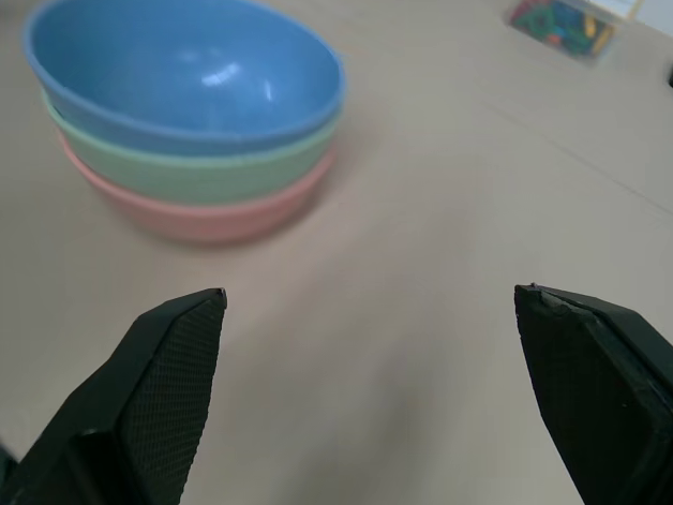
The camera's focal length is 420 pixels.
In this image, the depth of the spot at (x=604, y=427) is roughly 6.6 cm.
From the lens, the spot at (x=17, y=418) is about 16.2 cm away.
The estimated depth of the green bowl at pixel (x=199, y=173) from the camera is 17.1 cm.
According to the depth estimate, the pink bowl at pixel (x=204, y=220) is 19.5 cm from the camera.
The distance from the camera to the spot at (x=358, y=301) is 22.8 cm.
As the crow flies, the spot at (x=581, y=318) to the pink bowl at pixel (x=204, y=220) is 16.2 cm.
